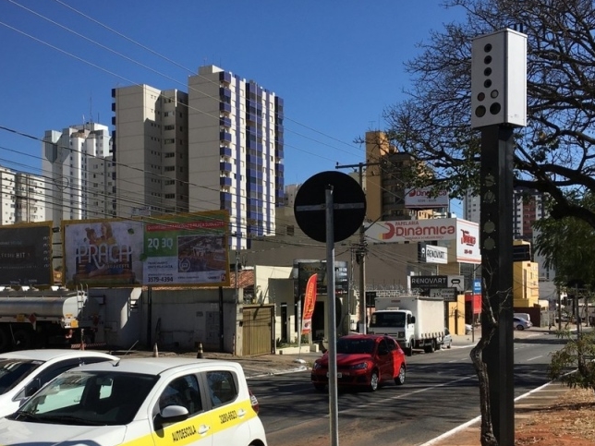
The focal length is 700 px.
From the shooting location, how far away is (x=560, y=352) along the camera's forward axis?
1294 centimetres

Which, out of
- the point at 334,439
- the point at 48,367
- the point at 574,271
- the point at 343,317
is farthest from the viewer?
the point at 343,317

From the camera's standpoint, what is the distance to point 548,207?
69.3 feet

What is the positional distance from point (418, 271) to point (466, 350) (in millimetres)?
24686

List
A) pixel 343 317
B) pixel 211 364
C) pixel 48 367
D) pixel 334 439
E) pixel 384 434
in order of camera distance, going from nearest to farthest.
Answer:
1. pixel 334 439
2. pixel 211 364
3. pixel 48 367
4. pixel 384 434
5. pixel 343 317

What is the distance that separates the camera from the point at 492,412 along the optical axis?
296 inches

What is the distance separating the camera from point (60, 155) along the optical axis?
5619 centimetres

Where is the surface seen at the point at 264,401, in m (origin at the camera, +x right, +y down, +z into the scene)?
(-0.78, 4.23, 16.60)

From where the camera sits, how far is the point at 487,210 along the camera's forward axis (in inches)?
296

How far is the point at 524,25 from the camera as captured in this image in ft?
54.3

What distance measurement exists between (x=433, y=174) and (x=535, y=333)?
53799 mm

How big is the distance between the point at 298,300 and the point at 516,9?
2499cm

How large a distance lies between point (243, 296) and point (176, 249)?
15.2 feet

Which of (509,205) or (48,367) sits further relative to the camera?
(48,367)

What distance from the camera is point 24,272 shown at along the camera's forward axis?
40595 millimetres

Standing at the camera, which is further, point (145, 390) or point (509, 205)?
point (509, 205)

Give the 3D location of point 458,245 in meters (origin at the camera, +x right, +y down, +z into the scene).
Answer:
(15.79, 2.17, 68.19)

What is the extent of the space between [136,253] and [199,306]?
4.45 m

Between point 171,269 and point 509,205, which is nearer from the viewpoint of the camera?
point 509,205

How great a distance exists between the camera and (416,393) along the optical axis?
1821 cm

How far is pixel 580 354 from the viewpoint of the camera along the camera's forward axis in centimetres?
1250

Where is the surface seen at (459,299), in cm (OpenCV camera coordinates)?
(1537, 727, 6600)

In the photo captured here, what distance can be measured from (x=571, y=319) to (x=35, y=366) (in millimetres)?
10937
